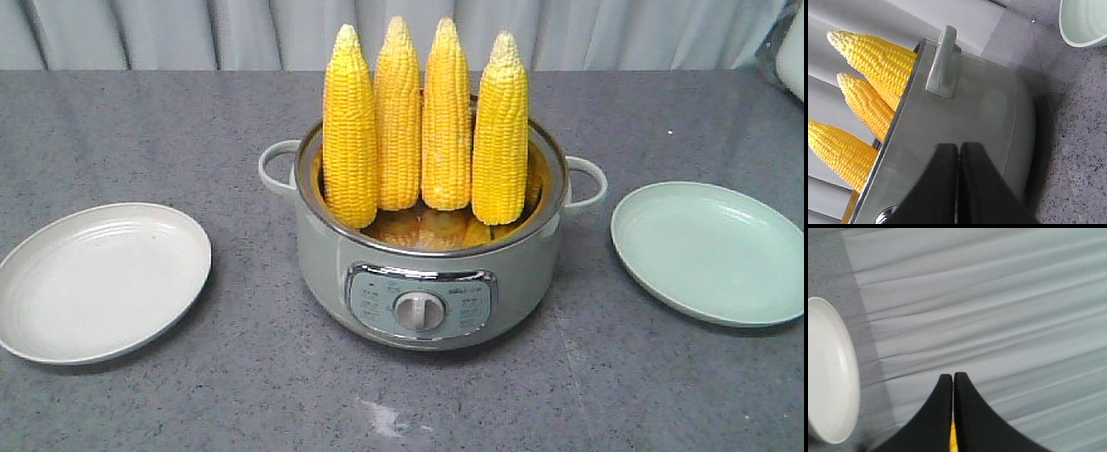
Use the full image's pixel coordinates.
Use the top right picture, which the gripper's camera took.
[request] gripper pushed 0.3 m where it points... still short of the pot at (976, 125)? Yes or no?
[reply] No.
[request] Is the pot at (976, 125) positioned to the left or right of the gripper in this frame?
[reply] Right.
